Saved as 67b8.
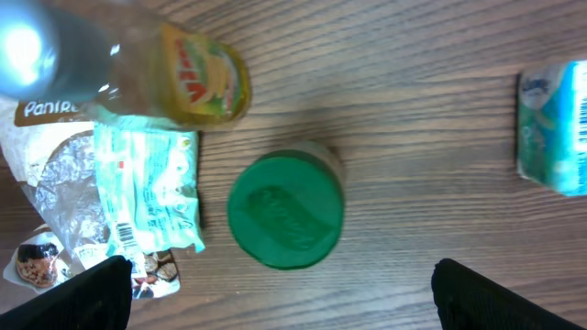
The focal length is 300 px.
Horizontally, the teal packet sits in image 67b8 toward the right.
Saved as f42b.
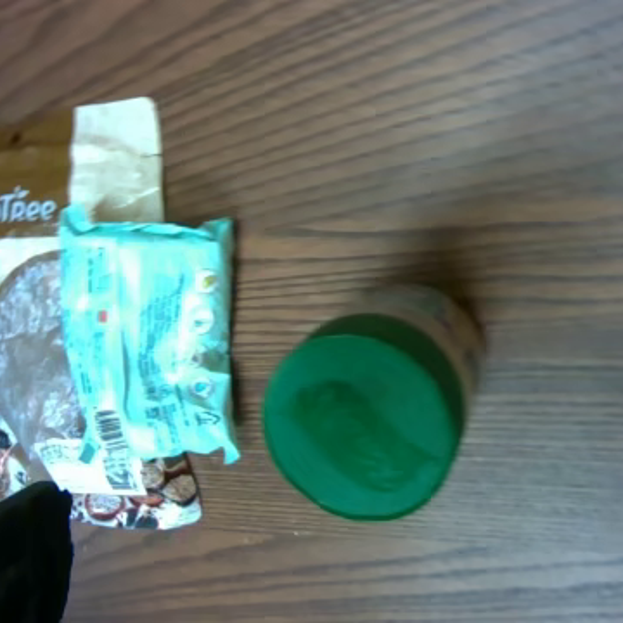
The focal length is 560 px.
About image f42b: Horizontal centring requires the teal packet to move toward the right.
